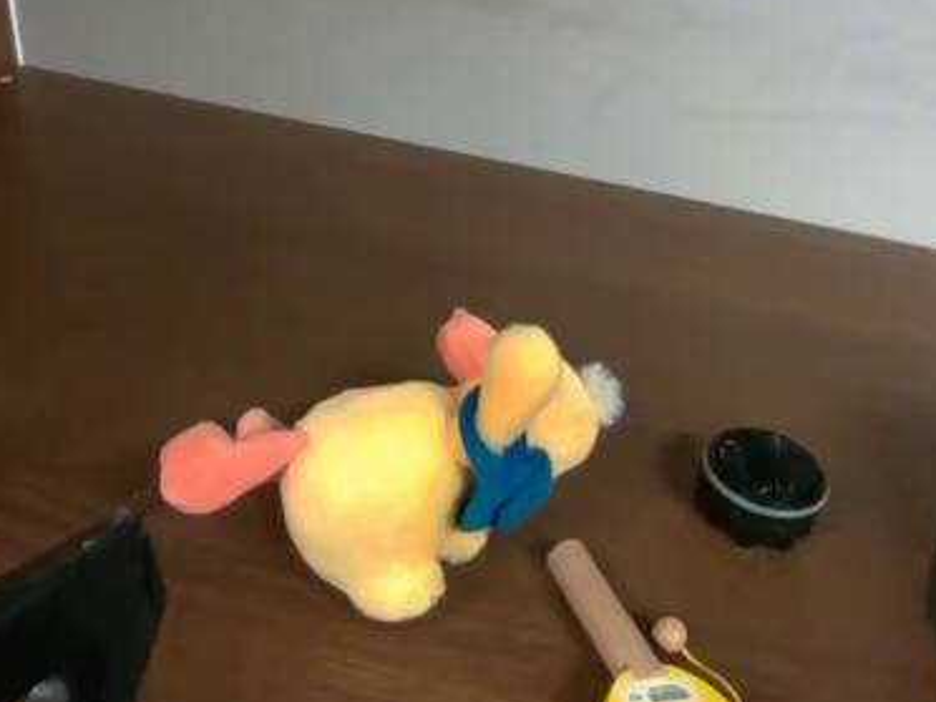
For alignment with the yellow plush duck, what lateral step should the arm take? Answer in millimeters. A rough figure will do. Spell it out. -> Left by forty-four millimetres
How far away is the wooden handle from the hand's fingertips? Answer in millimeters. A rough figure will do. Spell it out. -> Two hundred two millimetres
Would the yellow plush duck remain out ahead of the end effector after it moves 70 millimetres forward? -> Yes
